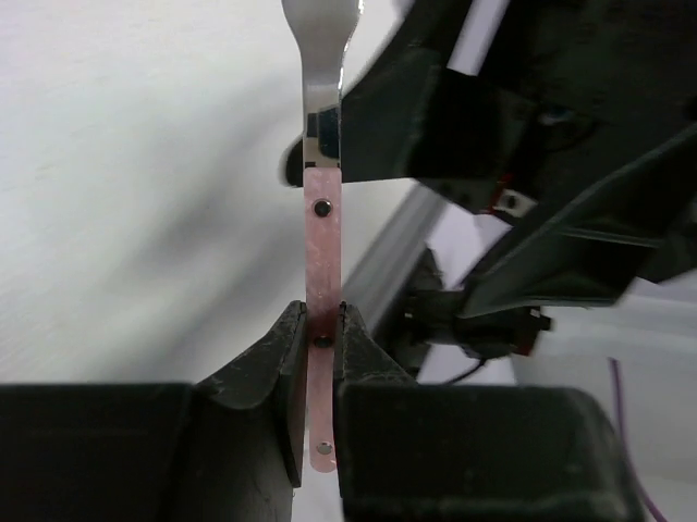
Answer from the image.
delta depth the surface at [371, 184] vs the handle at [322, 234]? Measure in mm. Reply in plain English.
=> The gap is 327 mm.
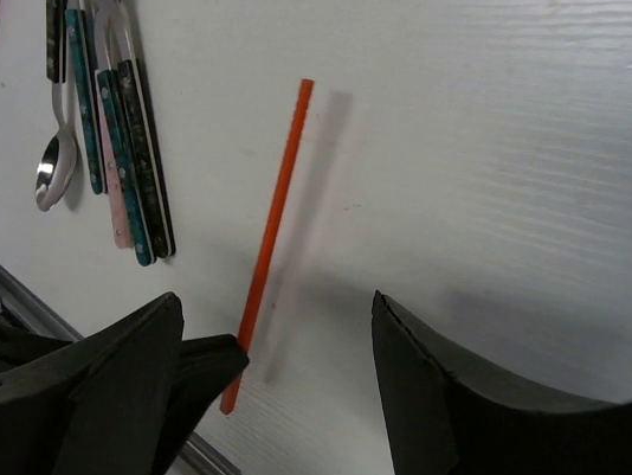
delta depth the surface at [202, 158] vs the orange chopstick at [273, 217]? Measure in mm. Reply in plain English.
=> The gap is 34 mm.
